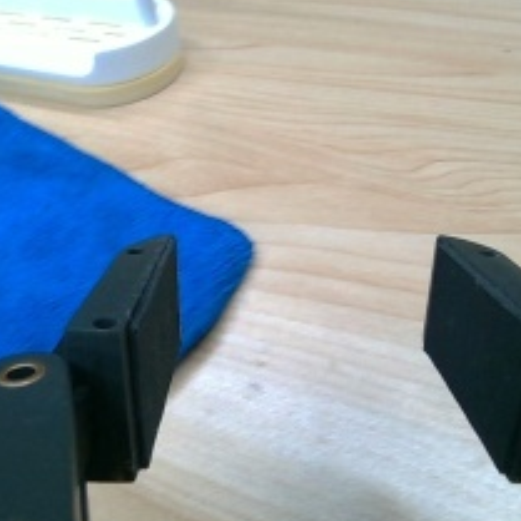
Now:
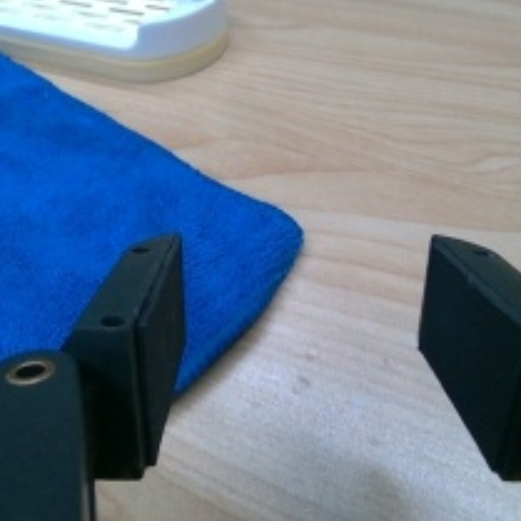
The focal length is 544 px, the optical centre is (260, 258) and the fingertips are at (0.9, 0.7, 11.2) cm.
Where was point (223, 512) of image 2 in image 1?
[176, 516]
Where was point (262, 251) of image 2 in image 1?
[213, 264]
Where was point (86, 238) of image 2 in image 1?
[45, 260]
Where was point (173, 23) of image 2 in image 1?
[128, 48]
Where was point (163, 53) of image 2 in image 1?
[120, 78]
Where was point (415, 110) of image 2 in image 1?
[361, 122]
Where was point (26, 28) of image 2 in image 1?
out of view
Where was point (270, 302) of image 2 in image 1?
[222, 313]
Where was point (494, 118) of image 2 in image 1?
[437, 125]
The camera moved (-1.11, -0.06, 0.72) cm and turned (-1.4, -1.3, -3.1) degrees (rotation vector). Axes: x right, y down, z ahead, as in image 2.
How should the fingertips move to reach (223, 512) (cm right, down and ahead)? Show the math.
Same point in image 1: (176, 516)
Lens distortion: small
With the camera's turn undone = (176, 516) rotated by (1.4, 1.3, 3.1) degrees = (176, 495)
Shift in x = 176 - 223 = -47 px
Pixels from centre = 176 - 260 = -84 px
Depth = (focal length · move right - pixels from centre · move ahead) / shift = (544 · (-1.11) - (-84) · 0.72) / (-47) = (-603.84 - (-60.48)) / (-47) = -543.36 / (-47) = 11.6 cm
Right of the camera = (x - centre x) · depth / focal length = (223 - 260) · 11.6 / 544 = -0.8 cm
Down from the camera = (y - centre y) · depth / focal length = (512 - 258) · 11.6 / 544 = 5.4 cm
From the fingertips = (right, down, depth) - fingertips = (-0.8, 5.4, 11.6) - (0.9, 0.7, 11.2) = (-1.7, 4.7, 0.4) cm
Is that point where the fingertips would close? no
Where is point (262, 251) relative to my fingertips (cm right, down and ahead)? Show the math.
Same point in image 1: (213, 264)
Lens distortion: small
With the camera's turn undone = (213, 264) rotated by (1.4, 1.3, 3.1) degrees = (226, 249)
Shift in x = 226 - 262 = -36 px
Pixels from centre = 226 - 260 = -34 px
Depth = (focal length · move right - pixels from centre · move ahead) / shift = (544 · (-1.11) - (-34) · 0.72) / (-36) = (-603.84 - (-24.48)) / (-36) = -579.36 / (-36) = 16.1 cm
Right of the camera = (x - centre x) · depth / focal length = (262 - 260) · 16.1 / 544 = 0.1 cm
Down from the camera = (y - centre y) · depth / focal length = (251 - 258) · 16.1 / 544 = -0.2 cm
From the fingertips = (right, down, depth) - fingertips = (0.1, -0.2, 16.1) - (0.9, 0.7, 11.2) = (-0.8, -0.9, 4.9) cm
Is that point where the fingertips would close? no
